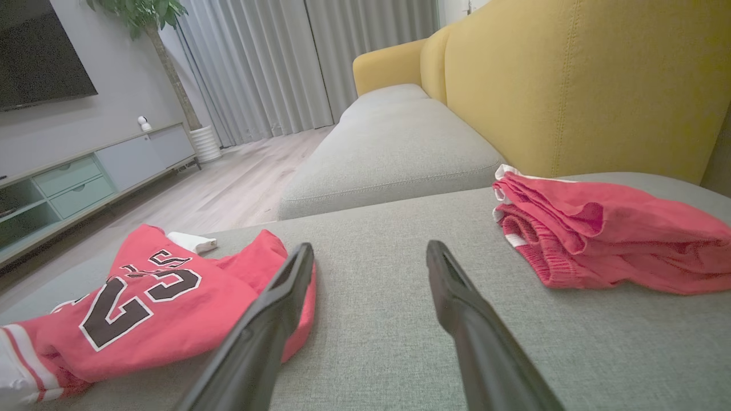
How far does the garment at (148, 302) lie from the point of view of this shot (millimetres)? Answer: 230 millimetres
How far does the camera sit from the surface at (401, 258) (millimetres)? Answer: 293 millimetres
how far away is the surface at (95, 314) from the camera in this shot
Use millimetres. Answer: 217 millimetres
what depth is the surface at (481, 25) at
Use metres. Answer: 0.803 metres
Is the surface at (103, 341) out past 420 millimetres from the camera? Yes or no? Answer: no
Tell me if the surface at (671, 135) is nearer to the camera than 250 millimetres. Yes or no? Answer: no
